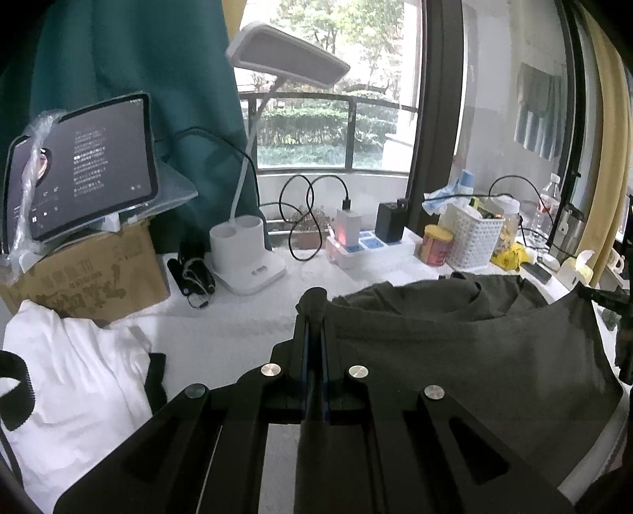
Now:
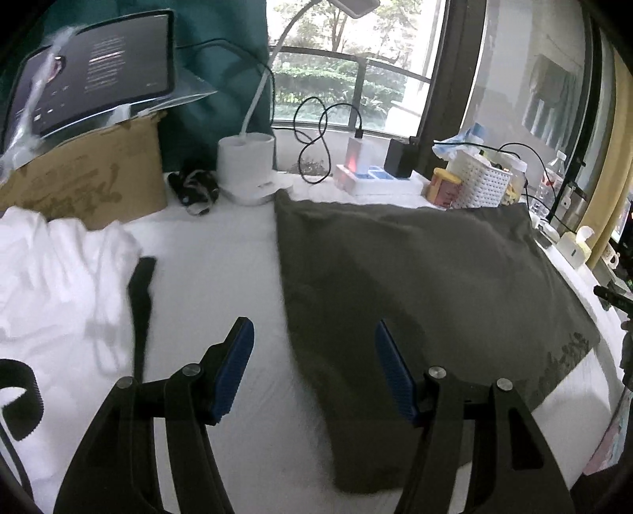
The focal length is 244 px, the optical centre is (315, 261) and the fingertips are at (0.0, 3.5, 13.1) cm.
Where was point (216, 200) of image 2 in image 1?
[213, 292]
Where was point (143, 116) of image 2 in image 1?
[133, 223]
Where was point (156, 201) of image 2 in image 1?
[159, 295]
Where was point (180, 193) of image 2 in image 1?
[180, 284]
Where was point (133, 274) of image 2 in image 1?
[147, 373]
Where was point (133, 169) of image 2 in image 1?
[132, 269]
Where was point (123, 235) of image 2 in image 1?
[133, 340]
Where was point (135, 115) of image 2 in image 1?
[125, 222]
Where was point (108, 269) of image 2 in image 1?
[126, 369]
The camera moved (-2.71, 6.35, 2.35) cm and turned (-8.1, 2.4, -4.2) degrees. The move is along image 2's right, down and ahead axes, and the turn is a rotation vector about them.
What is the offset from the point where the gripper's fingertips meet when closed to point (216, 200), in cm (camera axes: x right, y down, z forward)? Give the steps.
In image 1: (213, 292)
Lens distortion: too large to triangulate
Depth ≈ 27.5 cm
Right of the camera ≈ -12.1 cm
Down from the camera ≈ -7.5 cm
From the fingertips = (right, down, depth) − fingertips = (-12.1, -7.5, 27.5) − (0.0, 3.5, 13.1) = (-12.1, -11.0, 14.4) cm
Is that point where the fingertips would close? no
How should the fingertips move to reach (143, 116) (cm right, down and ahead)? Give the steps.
In image 1: (133, 223)
Lens distortion: too large to triangulate
Depth ≈ 17.0 cm
Right of the camera ≈ -17.6 cm
Down from the camera ≈ -14.9 cm
From the fingertips = (right, down, depth) − fingertips = (-17.6, -14.9, 17.0) − (0.0, 3.5, 13.1) = (-17.6, -18.4, 3.9) cm
Is that point where the fingertips would close? no
